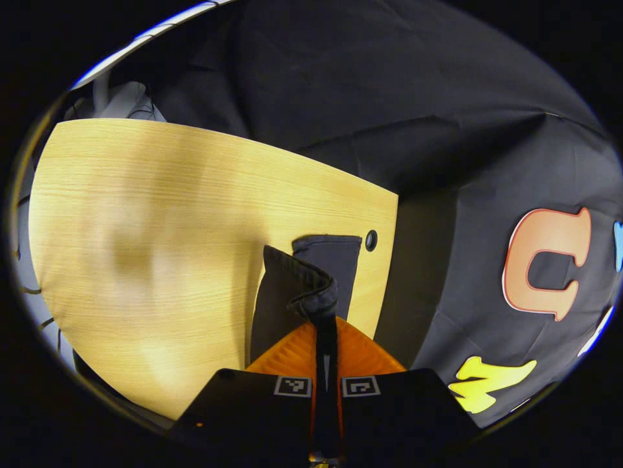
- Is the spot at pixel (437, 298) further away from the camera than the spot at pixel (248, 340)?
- Yes
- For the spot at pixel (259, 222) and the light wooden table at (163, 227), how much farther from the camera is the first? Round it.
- 9 centimeters
